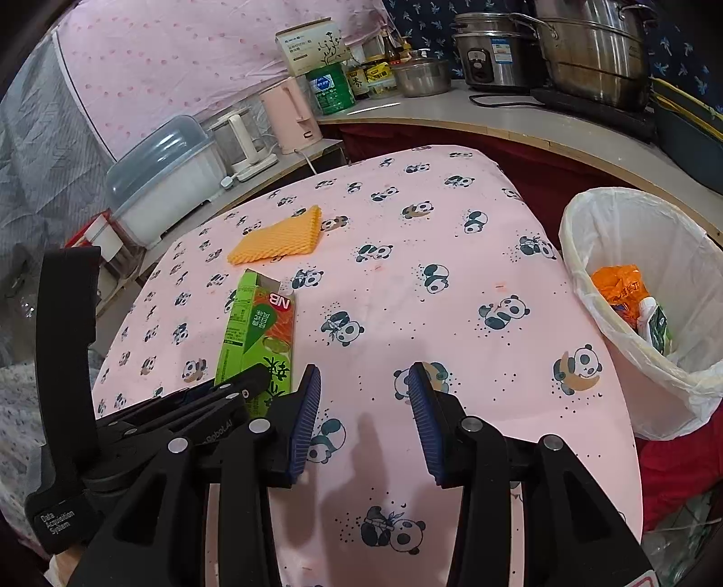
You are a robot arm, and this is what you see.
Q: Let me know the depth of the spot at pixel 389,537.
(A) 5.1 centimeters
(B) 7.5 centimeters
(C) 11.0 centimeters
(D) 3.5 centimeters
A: C
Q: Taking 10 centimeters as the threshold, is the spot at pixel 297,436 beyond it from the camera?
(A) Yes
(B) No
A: B
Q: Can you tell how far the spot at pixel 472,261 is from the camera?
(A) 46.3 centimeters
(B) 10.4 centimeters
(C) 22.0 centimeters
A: C
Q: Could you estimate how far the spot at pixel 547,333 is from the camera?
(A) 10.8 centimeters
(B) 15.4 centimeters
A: B
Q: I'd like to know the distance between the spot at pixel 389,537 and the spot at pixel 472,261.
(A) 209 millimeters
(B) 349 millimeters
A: A
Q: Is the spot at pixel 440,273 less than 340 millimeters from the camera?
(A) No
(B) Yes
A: B
